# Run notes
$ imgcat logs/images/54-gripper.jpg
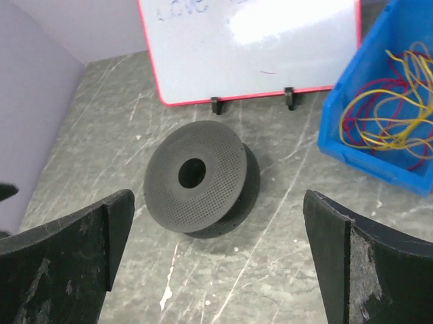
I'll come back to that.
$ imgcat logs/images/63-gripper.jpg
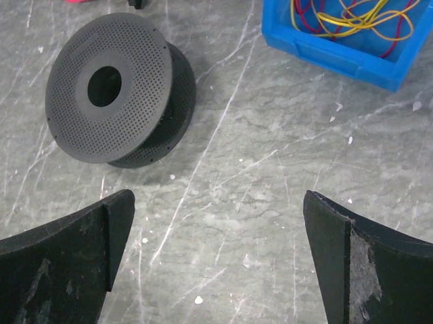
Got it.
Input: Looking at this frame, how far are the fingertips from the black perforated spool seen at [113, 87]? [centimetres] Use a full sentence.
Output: The Euclidean distance from the gripper fingertips to the black perforated spool seen at [113, 87] is 31.5 cm.
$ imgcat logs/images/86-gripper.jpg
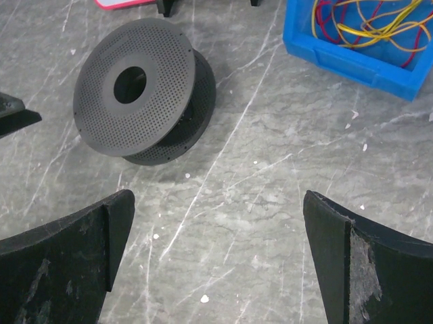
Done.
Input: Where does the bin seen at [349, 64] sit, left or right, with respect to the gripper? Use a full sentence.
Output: With respect to the fingers, the bin seen at [349, 64] is located on the right.
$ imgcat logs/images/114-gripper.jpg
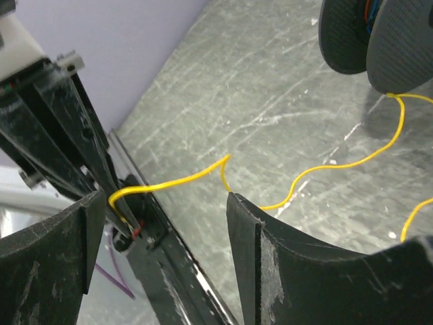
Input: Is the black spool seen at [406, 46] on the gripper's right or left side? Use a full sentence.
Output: With respect to the fingers, the black spool seen at [406, 46] is located on the right.
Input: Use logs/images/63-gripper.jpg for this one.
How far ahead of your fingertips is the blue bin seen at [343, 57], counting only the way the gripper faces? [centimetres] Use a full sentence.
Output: The fingertips would come level with the blue bin seen at [343, 57] after a forward move of 18.2 cm.
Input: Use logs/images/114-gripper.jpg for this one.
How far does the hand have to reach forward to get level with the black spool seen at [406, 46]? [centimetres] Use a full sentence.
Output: Moving straight along its axis, the tool tip reaches the level of the black spool seen at [406, 46] after 19.2 cm.
